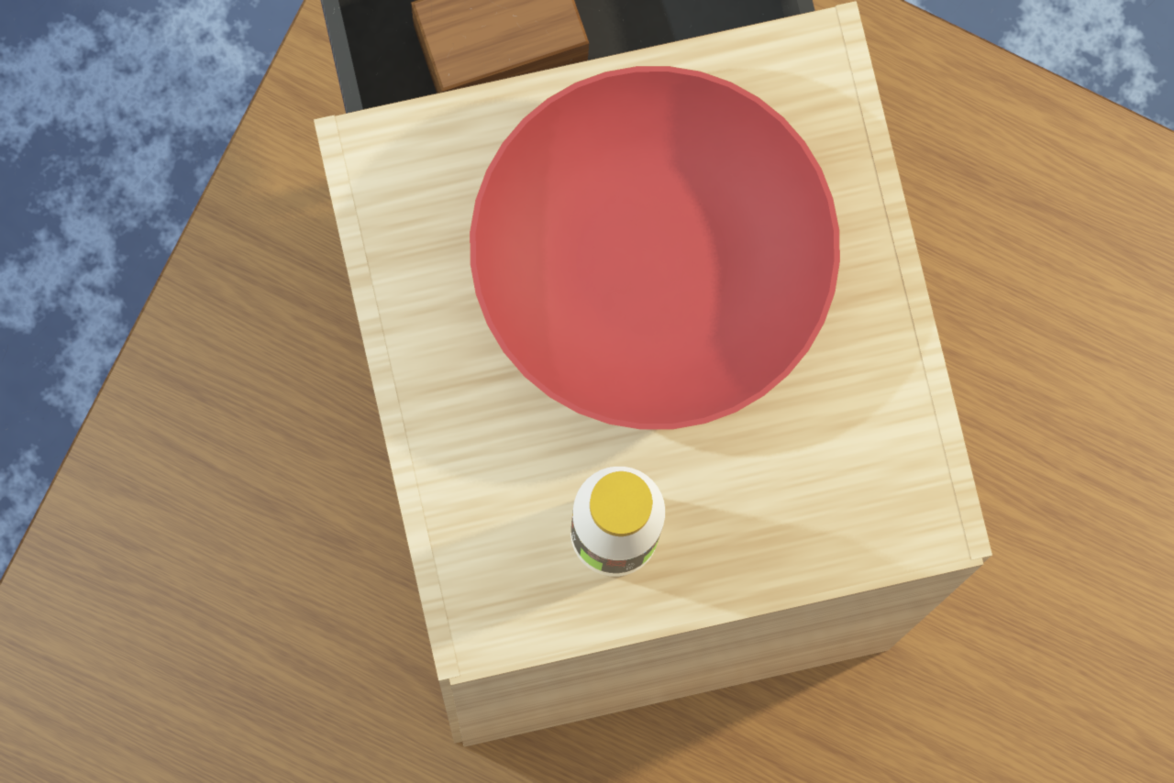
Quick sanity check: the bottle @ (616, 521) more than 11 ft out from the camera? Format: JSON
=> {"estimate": false}
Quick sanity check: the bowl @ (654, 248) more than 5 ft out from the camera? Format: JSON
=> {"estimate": true}
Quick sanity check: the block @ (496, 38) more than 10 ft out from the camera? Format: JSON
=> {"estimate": false}
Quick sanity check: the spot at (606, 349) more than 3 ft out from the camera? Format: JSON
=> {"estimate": true}
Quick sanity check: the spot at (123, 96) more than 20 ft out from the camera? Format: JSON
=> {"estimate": false}
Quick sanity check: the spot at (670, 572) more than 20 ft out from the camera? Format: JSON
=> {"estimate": false}
